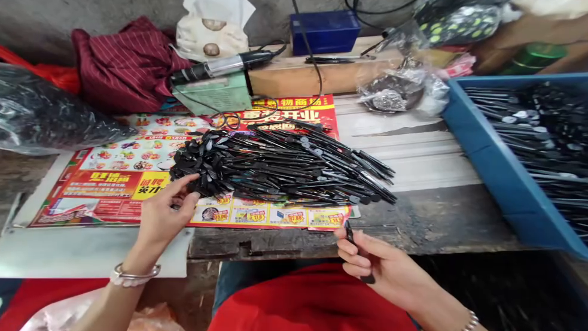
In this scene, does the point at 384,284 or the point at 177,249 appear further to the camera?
the point at 177,249

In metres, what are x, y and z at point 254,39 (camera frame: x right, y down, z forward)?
(-0.098, -0.415, 0.435)

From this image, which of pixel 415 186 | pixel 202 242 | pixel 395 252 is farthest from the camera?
pixel 415 186

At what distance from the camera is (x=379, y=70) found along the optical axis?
0.434 m

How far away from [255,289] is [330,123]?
0.479 metres

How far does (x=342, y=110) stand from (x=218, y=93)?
0.293m

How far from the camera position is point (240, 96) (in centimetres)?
40.7

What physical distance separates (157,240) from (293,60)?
507 mm

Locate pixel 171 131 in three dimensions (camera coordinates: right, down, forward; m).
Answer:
(-0.299, -0.111, 0.419)

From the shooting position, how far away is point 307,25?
37.0 centimetres

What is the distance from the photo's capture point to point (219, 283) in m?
0.400

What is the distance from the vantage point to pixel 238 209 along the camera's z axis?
344 mm

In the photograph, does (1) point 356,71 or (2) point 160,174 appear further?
(1) point 356,71

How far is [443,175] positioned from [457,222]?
11.2 cm

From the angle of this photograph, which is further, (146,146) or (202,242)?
(146,146)

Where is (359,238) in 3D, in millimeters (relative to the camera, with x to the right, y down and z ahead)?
(84, 129, 271)

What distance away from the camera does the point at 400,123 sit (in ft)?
1.511

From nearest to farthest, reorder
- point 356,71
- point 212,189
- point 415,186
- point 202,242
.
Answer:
1. point 202,242
2. point 212,189
3. point 415,186
4. point 356,71

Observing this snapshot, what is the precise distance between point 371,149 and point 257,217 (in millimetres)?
299

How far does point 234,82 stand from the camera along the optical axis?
0.375m

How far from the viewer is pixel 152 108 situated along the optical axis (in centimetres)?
38.0

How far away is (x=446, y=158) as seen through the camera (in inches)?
16.61

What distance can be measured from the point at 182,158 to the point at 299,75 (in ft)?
1.174
